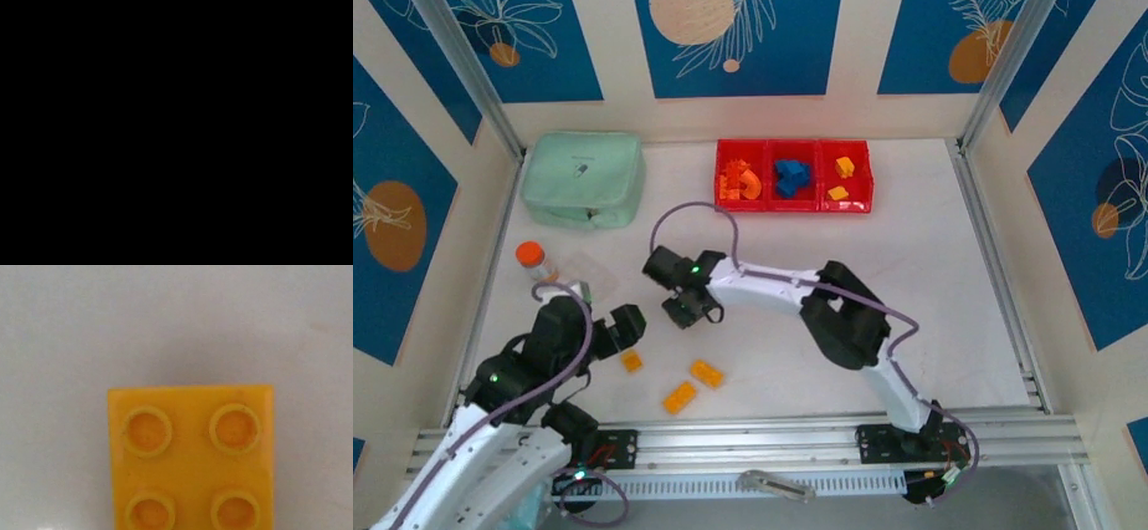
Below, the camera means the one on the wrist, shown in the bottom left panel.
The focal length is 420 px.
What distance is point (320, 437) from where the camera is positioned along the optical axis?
105 mm

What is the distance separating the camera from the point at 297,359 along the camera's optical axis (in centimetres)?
10.5

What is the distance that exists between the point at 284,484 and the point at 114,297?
0.064 metres

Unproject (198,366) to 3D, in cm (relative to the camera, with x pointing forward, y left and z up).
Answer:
(10.6, -0.6, 0.7)

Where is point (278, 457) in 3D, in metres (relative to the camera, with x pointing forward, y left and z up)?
(0.106, -0.026, -0.015)

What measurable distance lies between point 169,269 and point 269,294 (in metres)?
0.025

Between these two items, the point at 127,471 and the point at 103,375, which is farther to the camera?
the point at 103,375

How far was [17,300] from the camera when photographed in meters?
0.107

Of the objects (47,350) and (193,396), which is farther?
(47,350)

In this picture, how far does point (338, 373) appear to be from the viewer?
10.4 centimetres

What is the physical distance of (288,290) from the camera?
4.09 inches

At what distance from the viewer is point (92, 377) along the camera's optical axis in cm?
10.7

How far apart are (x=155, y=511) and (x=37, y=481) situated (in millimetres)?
43

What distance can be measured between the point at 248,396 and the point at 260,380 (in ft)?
0.090

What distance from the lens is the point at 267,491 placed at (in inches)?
3.14

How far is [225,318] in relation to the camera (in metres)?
0.105

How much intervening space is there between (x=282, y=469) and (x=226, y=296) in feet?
0.150

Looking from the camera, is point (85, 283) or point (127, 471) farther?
point (85, 283)

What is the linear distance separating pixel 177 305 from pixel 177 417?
0.121 ft

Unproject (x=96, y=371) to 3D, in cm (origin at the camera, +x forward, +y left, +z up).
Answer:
(10.7, 2.0, 0.6)

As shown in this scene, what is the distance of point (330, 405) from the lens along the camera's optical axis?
105 millimetres
